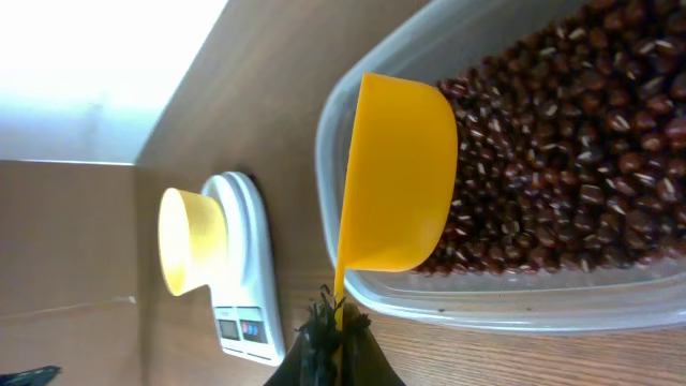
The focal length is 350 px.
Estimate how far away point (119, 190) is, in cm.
106.7
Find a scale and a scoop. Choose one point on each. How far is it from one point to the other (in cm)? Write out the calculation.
Scale: pixel (215, 251), depth ~ 36.8 cm
Scoop: pixel (403, 145), depth ~ 10.1 cm
Difference across the image ~ 16.8 cm
Depth difference = 36.8 - 10.1 = 26.7 cm
Distance = sqrt(difference across the image**2 + depth difference**2) = sqrt(16.8**2 + 26.7**2) = 31.5 cm
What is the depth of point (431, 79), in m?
0.166
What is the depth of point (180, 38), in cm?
56.5
